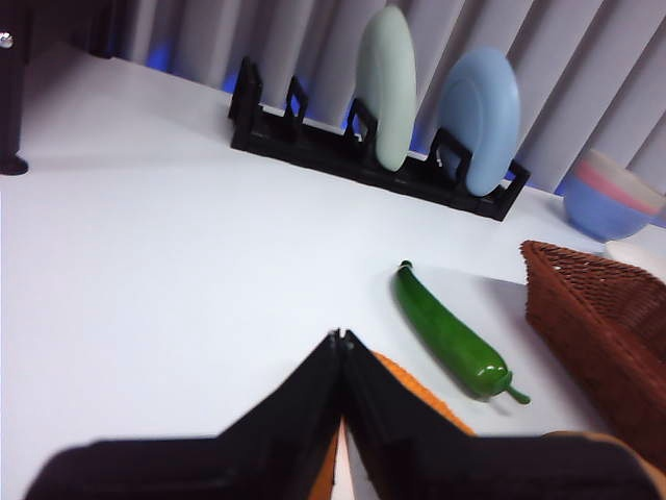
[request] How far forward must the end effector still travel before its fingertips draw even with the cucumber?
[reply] 0.187 metres
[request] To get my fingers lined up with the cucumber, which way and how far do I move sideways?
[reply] 0.080 metres to the right
